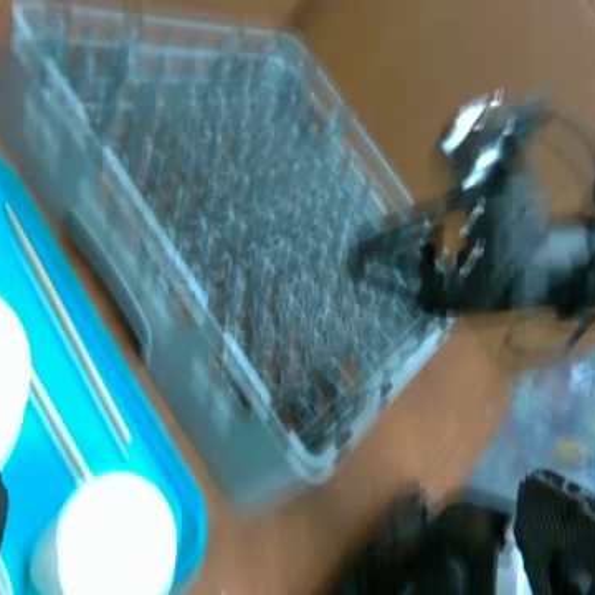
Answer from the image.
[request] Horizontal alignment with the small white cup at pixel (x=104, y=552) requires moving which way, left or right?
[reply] Left.
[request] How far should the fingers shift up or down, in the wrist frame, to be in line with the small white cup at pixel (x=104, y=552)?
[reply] Down by 20.3 cm.
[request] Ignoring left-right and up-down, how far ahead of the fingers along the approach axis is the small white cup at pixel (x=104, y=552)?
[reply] Roughly 14.8 cm.
